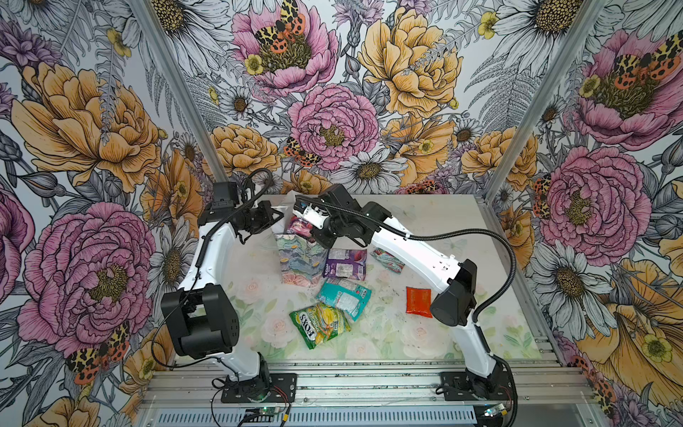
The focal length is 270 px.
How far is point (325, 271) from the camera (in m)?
0.97
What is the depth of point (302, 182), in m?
1.22
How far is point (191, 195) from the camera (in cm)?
96.6
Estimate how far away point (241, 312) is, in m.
0.90
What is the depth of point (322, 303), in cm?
88.3
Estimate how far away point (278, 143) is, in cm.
106.8
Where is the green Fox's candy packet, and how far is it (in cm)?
(321, 322), 84.1 cm
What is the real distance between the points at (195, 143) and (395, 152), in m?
0.76
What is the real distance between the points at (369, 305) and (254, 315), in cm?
38.3
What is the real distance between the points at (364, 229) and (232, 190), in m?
0.37
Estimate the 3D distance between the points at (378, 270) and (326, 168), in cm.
48.6
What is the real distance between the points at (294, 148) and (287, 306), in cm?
60.5
